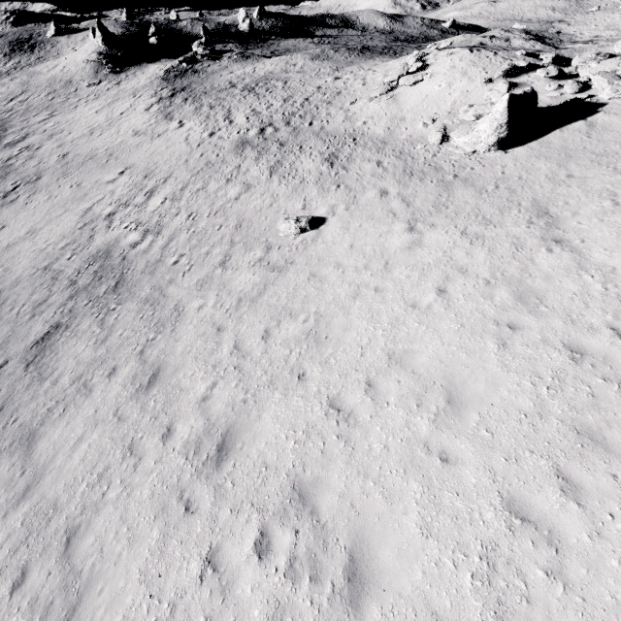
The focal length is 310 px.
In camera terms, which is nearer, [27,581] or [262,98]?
[27,581]

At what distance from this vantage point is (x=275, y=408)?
864 cm

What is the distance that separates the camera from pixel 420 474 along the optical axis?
651 cm

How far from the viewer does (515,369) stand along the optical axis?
24.7ft

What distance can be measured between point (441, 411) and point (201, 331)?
8648 mm

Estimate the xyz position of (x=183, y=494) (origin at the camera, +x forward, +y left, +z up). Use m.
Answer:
(7.62, 3.11, -4.52)

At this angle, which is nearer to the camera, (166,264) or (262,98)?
(166,264)

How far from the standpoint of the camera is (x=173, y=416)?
9.36 meters

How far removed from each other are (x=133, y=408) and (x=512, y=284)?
1249cm

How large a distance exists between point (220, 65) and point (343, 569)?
5411 cm

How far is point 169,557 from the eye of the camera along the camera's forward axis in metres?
6.73

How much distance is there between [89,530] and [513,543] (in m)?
9.30

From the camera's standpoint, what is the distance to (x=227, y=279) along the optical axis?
13711 mm

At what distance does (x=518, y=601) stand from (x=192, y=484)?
6836 millimetres

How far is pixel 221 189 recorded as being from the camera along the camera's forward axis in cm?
1942

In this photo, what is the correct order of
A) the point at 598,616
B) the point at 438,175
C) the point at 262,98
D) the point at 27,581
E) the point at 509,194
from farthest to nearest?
the point at 262,98 → the point at 438,175 → the point at 509,194 → the point at 27,581 → the point at 598,616

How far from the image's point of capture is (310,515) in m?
6.55

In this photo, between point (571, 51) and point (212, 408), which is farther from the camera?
point (571, 51)

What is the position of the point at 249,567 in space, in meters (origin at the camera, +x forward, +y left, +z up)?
(6.20, 1.21, -5.12)

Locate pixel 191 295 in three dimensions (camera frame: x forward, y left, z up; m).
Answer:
(13.55, 5.19, 0.66)

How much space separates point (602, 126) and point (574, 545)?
17.2m

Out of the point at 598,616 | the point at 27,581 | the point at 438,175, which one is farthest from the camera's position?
the point at 438,175

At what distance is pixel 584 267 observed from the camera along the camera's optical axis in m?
9.07
